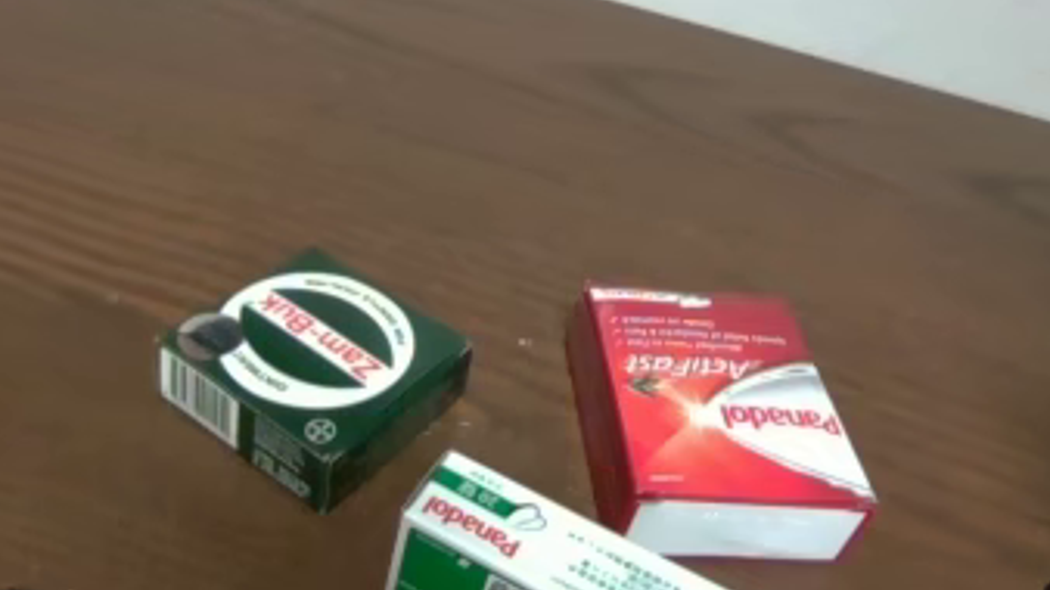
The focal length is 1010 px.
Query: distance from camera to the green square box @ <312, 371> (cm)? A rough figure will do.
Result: about 28 centimeters
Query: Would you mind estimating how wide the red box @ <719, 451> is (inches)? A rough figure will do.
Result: about 3 inches
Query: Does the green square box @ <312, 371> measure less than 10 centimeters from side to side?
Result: yes
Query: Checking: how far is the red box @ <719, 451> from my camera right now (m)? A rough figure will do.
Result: about 0.28 meters
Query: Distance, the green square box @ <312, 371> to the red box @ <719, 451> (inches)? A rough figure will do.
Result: about 5 inches
